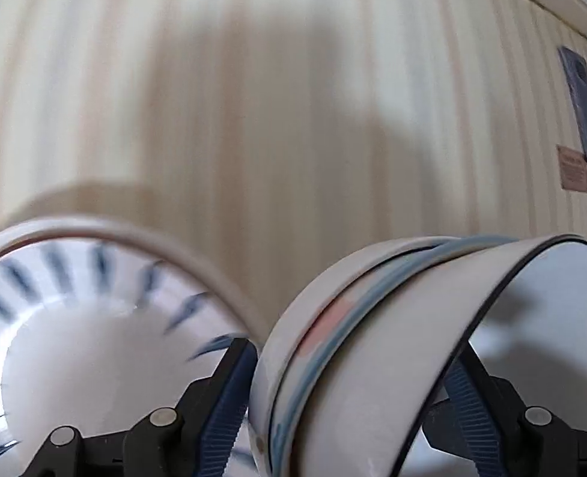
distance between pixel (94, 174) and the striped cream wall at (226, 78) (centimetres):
8.9
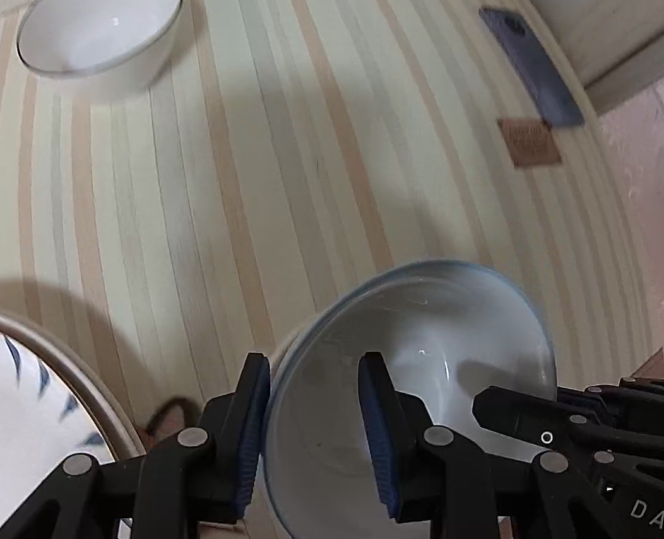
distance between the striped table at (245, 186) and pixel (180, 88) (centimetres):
8.6
